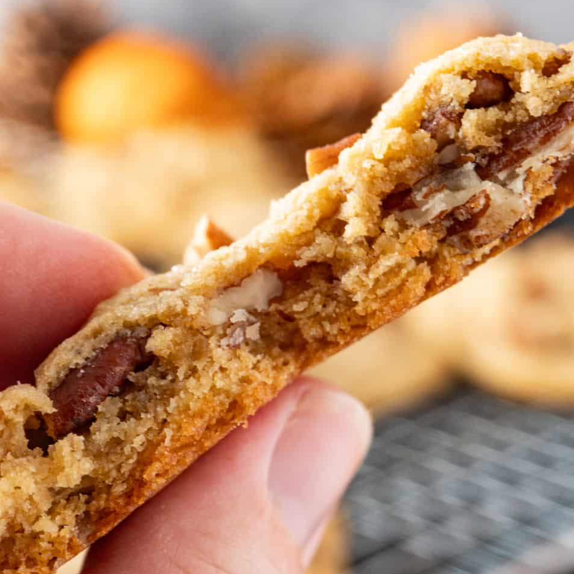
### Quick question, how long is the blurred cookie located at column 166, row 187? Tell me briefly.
Roughly 2.8 in at its longest.

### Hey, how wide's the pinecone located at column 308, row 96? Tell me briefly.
About 1.8 in, judging by the image.

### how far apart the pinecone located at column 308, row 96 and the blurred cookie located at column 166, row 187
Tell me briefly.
I get 2.5 in.

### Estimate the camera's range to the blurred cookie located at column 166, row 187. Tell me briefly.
18.9 in or so.

